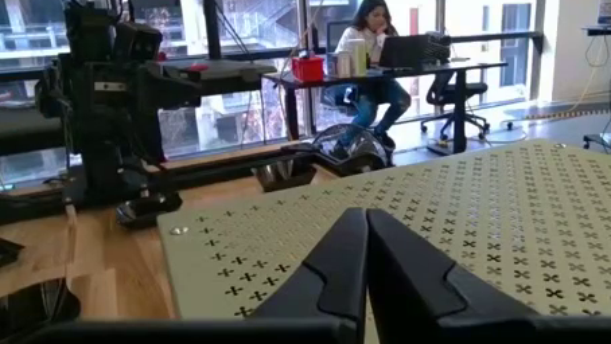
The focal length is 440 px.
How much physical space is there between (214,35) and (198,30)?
5.181 ft

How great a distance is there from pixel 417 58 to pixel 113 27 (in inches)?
106.27

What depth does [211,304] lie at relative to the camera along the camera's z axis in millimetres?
174

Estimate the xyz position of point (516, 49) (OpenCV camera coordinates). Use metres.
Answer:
(2.244, -1.310, 4.449)

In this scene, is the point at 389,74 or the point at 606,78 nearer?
the point at 389,74

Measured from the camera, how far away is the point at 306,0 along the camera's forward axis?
3635 millimetres

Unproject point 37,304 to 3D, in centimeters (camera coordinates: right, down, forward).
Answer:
(-24.5, 12.1, 41.7)

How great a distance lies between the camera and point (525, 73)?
4.56m

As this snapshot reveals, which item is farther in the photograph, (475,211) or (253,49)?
(253,49)

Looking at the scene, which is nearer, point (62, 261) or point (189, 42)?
point (62, 261)

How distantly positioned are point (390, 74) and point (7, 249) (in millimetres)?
2338

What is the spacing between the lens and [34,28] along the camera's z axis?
306.6 cm

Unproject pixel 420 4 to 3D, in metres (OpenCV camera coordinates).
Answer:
(1.084, -1.576, 3.967)

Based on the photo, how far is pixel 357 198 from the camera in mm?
267

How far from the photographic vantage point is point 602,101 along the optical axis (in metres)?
4.59

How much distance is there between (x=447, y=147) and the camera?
3741 millimetres

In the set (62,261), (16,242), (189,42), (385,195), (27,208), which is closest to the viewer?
(385,195)

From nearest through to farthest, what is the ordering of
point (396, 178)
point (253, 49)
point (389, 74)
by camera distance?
point (396, 178) → point (389, 74) → point (253, 49)

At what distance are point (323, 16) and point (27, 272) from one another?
3570mm

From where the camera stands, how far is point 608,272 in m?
0.18

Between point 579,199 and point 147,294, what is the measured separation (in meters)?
0.40

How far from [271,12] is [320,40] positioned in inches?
19.20

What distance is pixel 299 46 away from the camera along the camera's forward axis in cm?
375.0
